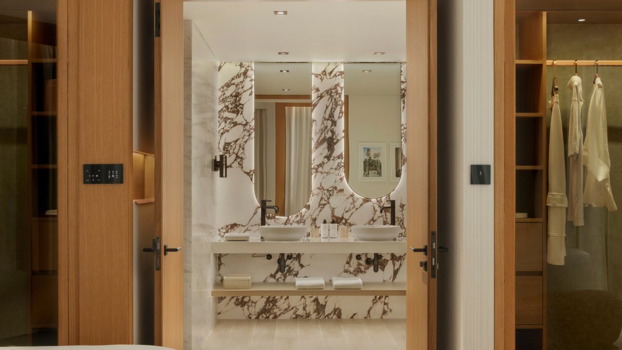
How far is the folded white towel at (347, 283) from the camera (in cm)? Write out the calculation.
Edges: (332, 283), (362, 283)
True size ≈ 27.6 cm
Size in pixels = 362 - 332 = 30 px
Focal length ≈ 570 px
Depth = focal length * true size / size in pixels = 570 * 27.6 / 30 = 524.4 cm
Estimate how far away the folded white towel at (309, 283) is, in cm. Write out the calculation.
Edges: (294, 283), (325, 283)
True size ≈ 27.1 cm
Size in pixels = 325 - 294 = 31 px
Depth = focal length * true size / size in pixels = 570 * 27.1 / 31 = 498.3 cm
